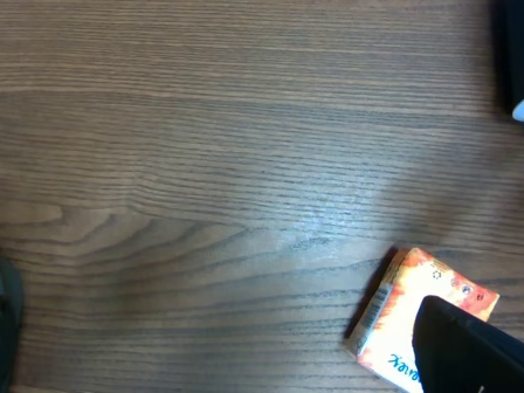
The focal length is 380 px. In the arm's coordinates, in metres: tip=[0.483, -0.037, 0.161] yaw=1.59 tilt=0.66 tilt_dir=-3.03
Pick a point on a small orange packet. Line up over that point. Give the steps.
Small orange packet: pixel (419, 276)
Going straight down, the gripper lands at: (223, 283)
Gap right in the picture ≈ 0.114 m
Gap up in the picture ≈ 0.006 m
Picture right, in the arm's axes = (cos(yaw), sin(yaw)) = (cos(1.59), sin(1.59)) = (-0.019, 1.000)
Picture up, in the arm's axes = (-sin(yaw), cos(yaw)) = (-1.000, -0.019)
Move = gap right × picture right + gap up × picture up = 0.114 × (-0.019, 1.000) + 0.006 × (-1.000, -0.019) = (-0.008, 0.114) m
Target = tip + move = (0.483, -0.037) + (-0.008, 0.114) = (0.475, 0.077) m
Length of the move = √((-0.008)² + 0.114²) = 0.114 m
Lined up already (within 0.02 m)? 0.114 ≥ 0.02, so no
